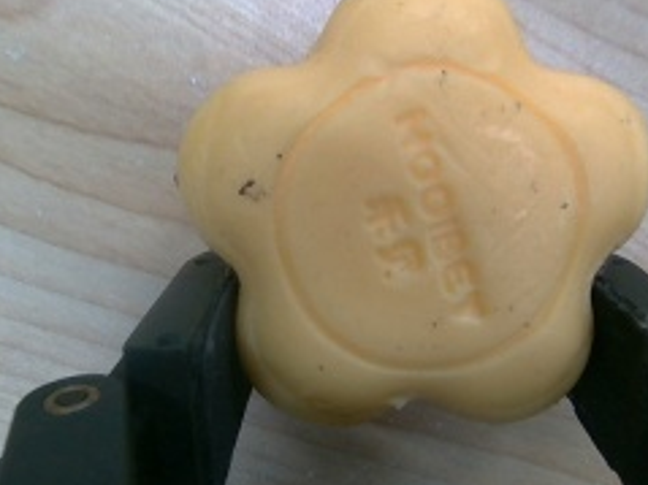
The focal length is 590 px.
What's the camera depth reading for the yellow flower-shaped soap bar seen at (413,201), in inches? Tell me briefly.
=> Maybe 2.6 inches.
Please work out how wide the yellow flower-shaped soap bar seen at (413,201) is. (in inches) Tell me briefly.
=> Probably around 2.2 inches.
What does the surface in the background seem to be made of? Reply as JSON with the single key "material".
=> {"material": "wood"}
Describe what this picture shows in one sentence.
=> A yellow, flower-shaped object with raised lettering and a few dark specks is between two dark gripper fingers, above a pale wood-grain surface.
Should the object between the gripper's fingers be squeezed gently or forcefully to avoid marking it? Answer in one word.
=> Gently
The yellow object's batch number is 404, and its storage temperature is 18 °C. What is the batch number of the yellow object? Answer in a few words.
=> Batch number 404
